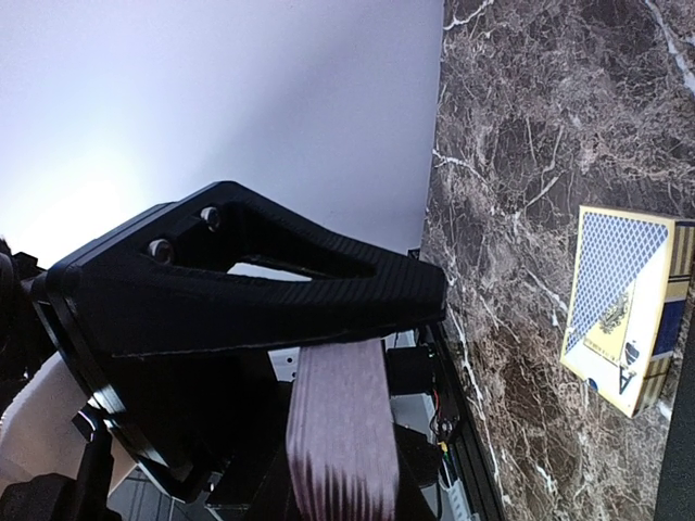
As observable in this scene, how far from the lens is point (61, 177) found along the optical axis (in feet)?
1.605

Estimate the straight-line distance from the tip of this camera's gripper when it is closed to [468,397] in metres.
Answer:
0.320

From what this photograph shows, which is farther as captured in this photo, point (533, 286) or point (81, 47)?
point (81, 47)

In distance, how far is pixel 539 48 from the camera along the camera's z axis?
20.5cm

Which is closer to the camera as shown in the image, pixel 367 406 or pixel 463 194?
pixel 367 406

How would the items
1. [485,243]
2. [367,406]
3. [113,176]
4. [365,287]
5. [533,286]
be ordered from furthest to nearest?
[113,176] → [485,243] → [533,286] → [365,287] → [367,406]

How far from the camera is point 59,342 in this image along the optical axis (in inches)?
3.17

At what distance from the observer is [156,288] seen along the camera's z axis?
78 mm

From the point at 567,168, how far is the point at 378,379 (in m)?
0.202

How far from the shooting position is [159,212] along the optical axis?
10.7cm

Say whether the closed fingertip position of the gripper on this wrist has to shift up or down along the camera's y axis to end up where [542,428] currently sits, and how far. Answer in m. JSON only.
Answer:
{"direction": "down", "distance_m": 0.069}

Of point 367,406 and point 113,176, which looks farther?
point 113,176

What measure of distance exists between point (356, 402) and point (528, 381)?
9.38 inches

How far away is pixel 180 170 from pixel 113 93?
160 mm

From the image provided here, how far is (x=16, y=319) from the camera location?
0.403 ft

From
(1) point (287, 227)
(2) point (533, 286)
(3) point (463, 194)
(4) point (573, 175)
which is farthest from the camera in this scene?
(3) point (463, 194)

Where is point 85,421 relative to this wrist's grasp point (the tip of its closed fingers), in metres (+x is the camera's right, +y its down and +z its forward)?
(-0.084, 0.002, 0.003)

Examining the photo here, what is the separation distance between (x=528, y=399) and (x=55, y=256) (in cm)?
75.9

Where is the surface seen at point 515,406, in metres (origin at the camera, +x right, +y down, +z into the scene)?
(0.145, 0.119, 0.264)

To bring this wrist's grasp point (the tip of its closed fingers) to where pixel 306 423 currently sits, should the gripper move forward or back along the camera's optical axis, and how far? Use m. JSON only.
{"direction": "back", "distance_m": 0.027}

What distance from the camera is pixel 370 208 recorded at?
563 mm

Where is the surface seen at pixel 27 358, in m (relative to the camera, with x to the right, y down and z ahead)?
(-0.134, 0.042, 0.118)

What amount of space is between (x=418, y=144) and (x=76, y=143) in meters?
0.527

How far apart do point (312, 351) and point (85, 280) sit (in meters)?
0.056

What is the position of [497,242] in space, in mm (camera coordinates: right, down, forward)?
(139, -16, 303)

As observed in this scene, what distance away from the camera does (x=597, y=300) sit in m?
0.153

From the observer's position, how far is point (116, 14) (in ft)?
1.214
